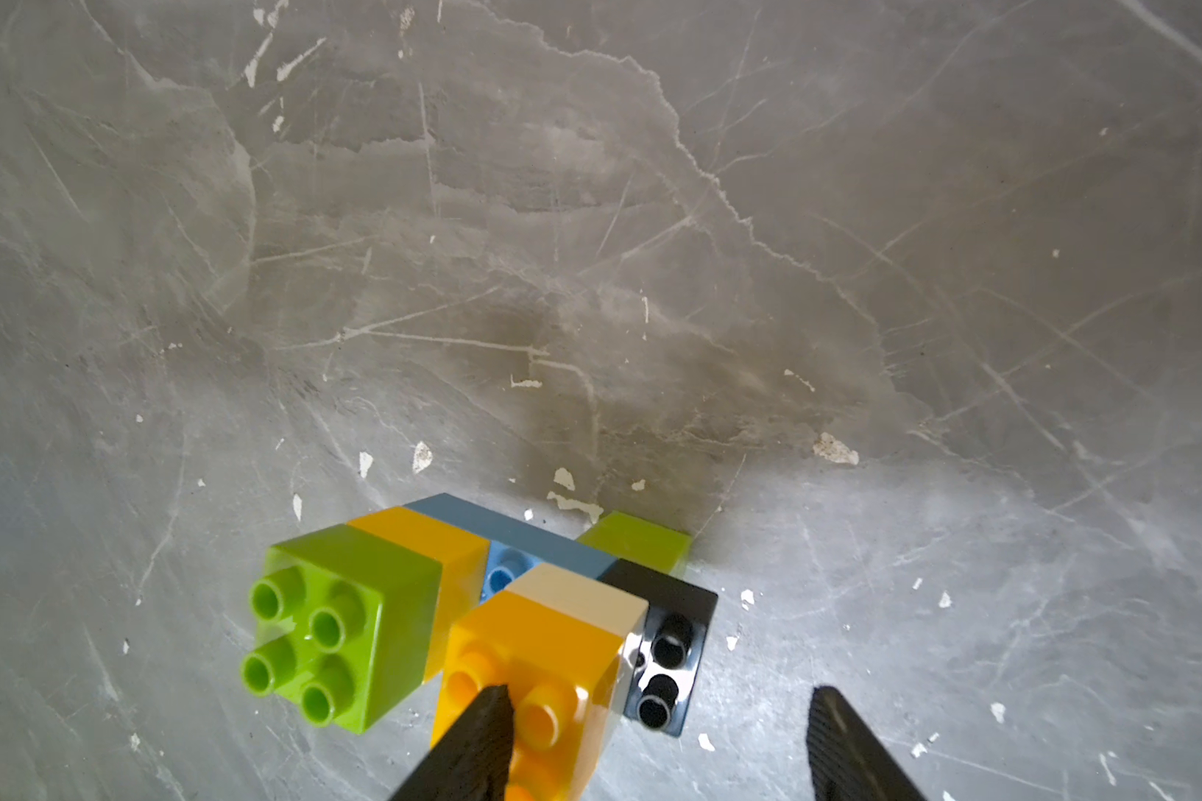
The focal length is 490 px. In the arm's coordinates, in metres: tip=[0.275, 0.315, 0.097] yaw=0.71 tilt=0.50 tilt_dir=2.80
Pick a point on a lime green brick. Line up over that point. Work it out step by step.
Lime green brick: pixel (343, 628)
Where the gripper would land: (690, 638)
Offset right in the picture: about -0.067 m
Offset up in the picture: about 0.011 m
Picture right, in the arm's axes = (cos(yaw), sin(yaw)) = (cos(0.71), sin(0.71)) = (0.758, 0.652)
Picture up, in the arm's axes = (-sin(yaw), cos(yaw)) = (-0.652, 0.758)
Move = offset right * picture right + offset up * picture up = -0.067 * (0.758, 0.652) + 0.011 * (-0.652, 0.758) = (-0.058, -0.035) m
Target = tip + move = (0.275, 0.315) + (-0.058, -0.035) = (0.217, 0.280) m
Length of the move = sqrt((-0.058)^2 + (-0.035)^2) = 0.068 m
Lined up before moving (within 0.02 m)? 0.068 >= 0.02, so no
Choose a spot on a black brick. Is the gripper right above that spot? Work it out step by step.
Black brick: pixel (666, 622)
Where the gripper would land: (690, 638)
Offset right in the picture: about -0.006 m
Offset up in the picture: about 0.004 m
Picture right, in the arm's axes = (cos(yaw), sin(yaw)) = (cos(0.71), sin(0.71)) = (0.758, 0.652)
Picture up, in the arm's axes = (-sin(yaw), cos(yaw)) = (-0.652, 0.758)
Move = offset right * picture right + offset up * picture up = -0.006 * (0.758, 0.652) + 0.004 * (-0.652, 0.758) = (-0.007, -0.001) m
Target = tip + move = (0.275, 0.315) + (-0.007, -0.001) = (0.268, 0.314) m
Length of the move = sqrt((-0.007)^2 + (-0.001)^2) = 0.007 m
Lined up (within 0.02 m)? 0.007 < 0.02, so yes
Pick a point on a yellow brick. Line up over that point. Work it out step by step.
Yellow brick: pixel (542, 660)
Where the gripper would land: (690, 638)
Offset right in the picture: about -0.021 m
Offset up in the picture: about 0.010 m (measured parallel to the ground, though from here the point appears below the landing spot)
Picture right, in the arm's axes = (cos(yaw), sin(yaw)) = (cos(0.71), sin(0.71)) = (0.758, 0.652)
Picture up, in the arm's axes = (-sin(yaw), cos(yaw)) = (-0.652, 0.758)
Move = offset right * picture right + offset up * picture up = -0.021 * (0.758, 0.652) + 0.010 * (-0.652, 0.758) = (-0.022, -0.006) m
Target = tip + move = (0.275, 0.315) + (-0.022, -0.006) = (0.253, 0.309) m
Length of the move = sqrt((-0.022)^2 + (-0.006)^2) = 0.023 m
Lined up before moving (within 0.02 m)? 0.023 >= 0.02, so no
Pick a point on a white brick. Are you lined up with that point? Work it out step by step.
White brick: pixel (580, 599)
Where the gripper would land: (690, 638)
Offset right in the picture: about -0.023 m
Offset up in the picture: about 0.013 m
Picture right, in the arm's axes = (cos(yaw), sin(yaw)) = (cos(0.71), sin(0.71)) = (0.758, 0.652)
Picture up, in the arm's axes = (-sin(yaw), cos(yaw)) = (-0.652, 0.758)
Move = offset right * picture right + offset up * picture up = -0.023 * (0.758, 0.652) + 0.013 * (-0.652, 0.758) = (-0.026, -0.005) m
Target = tip + move = (0.275, 0.315) + (-0.026, -0.005) = (0.249, 0.310) m
Length of the move = sqrt((-0.026)^2 + (-0.005)^2) = 0.026 m
Lined up (within 0.02 m)? 0.026 >= 0.02, so no
